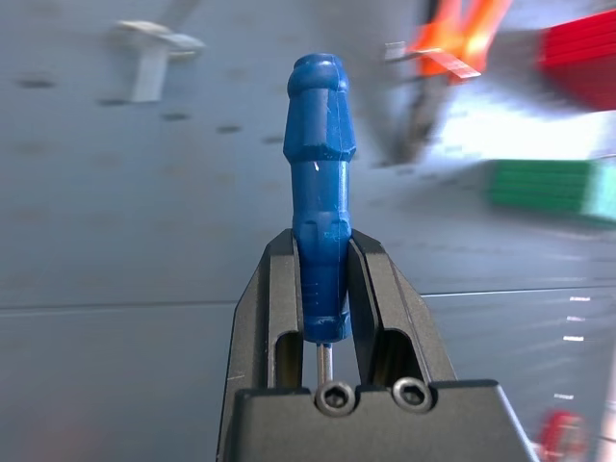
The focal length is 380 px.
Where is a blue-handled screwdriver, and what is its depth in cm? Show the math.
Position in the image: (320, 192)
Edge pixels: (319, 54), (319, 344)
Size in pixels = 344 - 54 = 290 px
Real size ≈ 8.9 cm
Depth = focal length × real size / size in pixels = 380 × 8.9 / 290 = 11.7 cm
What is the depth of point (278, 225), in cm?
18.9
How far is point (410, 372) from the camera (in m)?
0.080
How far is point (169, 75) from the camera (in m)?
0.152
